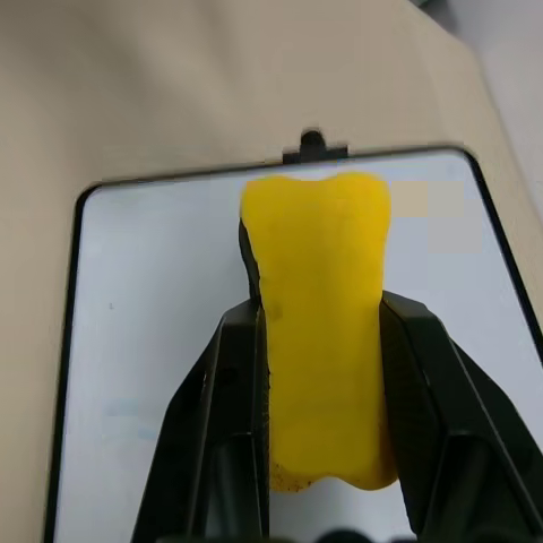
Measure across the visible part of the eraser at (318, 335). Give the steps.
Physical span ≈ 6.3 cm
Edges: (315, 179), (321, 478)
Span in the image = sqrt((321 - 315)^2 + (478 - 179)^2) = 299 px
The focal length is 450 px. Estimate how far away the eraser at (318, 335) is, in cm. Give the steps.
Distance from the camera = focal length * physical span / span in the image = 450 * 6.3 / 299 = 9.5 cm
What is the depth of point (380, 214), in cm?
10.5
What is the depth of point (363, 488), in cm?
8.3
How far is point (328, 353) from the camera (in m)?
0.088
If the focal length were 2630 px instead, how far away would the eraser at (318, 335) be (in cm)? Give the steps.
Distance from the camera = focal length * physical span / span in the image = 2630 * 6.3 / 299 = 55.4 cm
